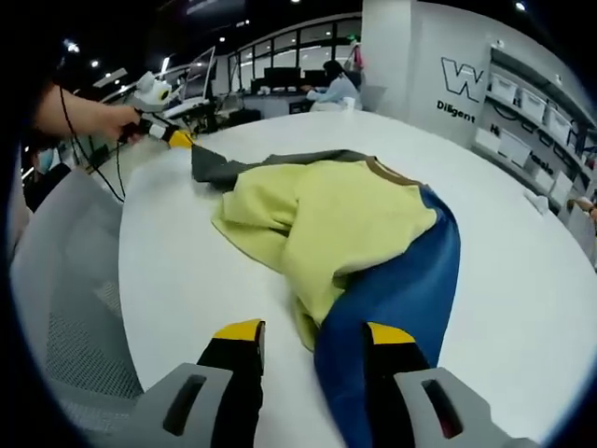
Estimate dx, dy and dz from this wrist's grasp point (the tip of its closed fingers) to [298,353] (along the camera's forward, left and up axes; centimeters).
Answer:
(0.2, 1.9, -3.5)

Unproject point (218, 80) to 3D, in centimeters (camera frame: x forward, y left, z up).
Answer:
(423.5, 277.6, 469.1)

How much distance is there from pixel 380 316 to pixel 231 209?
0.184 m

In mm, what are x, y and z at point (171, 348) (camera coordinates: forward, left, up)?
(118, 120, -100)

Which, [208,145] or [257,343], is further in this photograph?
[208,145]

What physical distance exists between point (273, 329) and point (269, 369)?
3.3 centimetres

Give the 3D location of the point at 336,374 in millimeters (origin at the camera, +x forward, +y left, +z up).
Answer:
(105, -18, -93)

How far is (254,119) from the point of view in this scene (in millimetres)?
2298

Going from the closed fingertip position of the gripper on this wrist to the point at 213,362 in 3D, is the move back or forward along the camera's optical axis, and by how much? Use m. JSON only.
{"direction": "back", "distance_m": 0.065}

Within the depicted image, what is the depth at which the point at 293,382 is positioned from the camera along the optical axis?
113 millimetres

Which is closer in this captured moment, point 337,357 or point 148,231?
point 337,357

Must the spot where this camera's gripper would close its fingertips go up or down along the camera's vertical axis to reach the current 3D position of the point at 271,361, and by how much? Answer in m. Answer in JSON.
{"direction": "down", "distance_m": 0.041}

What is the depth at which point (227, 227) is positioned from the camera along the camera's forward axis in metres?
0.227

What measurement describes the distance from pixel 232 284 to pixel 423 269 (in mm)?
180

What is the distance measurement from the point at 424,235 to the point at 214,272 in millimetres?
234

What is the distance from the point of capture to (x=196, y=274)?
0.177 metres

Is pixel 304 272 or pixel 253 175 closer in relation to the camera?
pixel 304 272

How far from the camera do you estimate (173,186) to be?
315mm

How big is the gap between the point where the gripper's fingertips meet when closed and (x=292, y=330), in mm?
37

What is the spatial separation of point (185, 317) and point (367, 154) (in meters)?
0.445

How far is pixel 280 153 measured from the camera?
0.401 metres

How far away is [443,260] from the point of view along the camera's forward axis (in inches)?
6.73

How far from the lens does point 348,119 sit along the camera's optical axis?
2.358 ft

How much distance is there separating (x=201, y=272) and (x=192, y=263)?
1.8cm

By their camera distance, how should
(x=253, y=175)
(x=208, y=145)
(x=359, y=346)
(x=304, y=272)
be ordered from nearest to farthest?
(x=359, y=346) < (x=304, y=272) < (x=253, y=175) < (x=208, y=145)

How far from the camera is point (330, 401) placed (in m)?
0.099

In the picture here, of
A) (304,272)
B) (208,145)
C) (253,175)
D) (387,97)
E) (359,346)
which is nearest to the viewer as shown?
(359,346)
